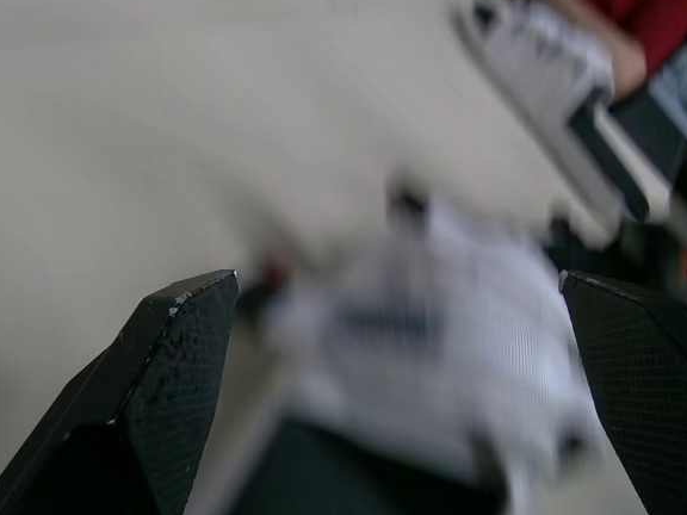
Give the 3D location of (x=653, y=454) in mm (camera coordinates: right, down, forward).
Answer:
(48, 30, 70)

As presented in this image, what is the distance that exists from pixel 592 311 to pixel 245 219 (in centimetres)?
16.1

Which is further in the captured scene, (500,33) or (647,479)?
(500,33)

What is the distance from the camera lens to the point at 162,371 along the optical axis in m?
0.067

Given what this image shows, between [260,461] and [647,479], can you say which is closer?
[647,479]

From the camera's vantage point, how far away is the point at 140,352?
0.065m

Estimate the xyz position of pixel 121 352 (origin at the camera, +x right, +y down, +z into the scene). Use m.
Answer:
(-0.031, 0.013, 0.066)

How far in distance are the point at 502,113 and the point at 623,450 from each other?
43.4cm

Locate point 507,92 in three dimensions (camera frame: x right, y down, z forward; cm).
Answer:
(16.9, -17.0, 47.3)

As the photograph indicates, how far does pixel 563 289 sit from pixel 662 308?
29 mm

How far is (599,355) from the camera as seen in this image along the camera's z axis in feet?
0.283

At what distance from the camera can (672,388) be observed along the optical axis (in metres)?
0.066

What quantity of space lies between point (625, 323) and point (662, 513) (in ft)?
0.093

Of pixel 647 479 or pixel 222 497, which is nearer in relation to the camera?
pixel 647 479

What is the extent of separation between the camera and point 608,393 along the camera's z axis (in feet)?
0.271

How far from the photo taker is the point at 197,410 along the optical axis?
0.258 feet

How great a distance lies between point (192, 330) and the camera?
77mm

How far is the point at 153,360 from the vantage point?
6.4cm

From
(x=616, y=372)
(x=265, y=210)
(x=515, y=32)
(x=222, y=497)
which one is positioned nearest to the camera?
(x=616, y=372)

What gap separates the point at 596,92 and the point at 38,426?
49.8 cm

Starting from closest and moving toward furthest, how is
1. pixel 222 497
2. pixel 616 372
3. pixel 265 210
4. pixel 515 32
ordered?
pixel 616 372 → pixel 222 497 → pixel 265 210 → pixel 515 32

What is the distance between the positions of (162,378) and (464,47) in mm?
522

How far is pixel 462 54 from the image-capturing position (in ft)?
1.589
